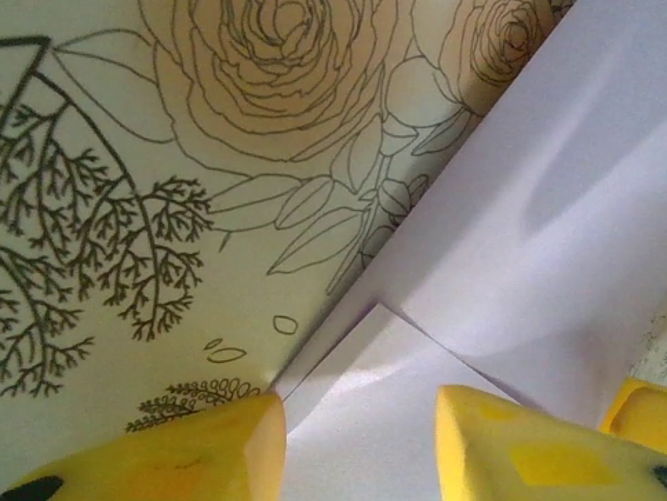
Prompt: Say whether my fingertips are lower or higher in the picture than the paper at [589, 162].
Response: lower

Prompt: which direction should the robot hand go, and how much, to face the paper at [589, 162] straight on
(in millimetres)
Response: right 52 millimeters, then up 31 millimeters

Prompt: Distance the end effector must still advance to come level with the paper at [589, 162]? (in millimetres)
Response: ~42 millimeters

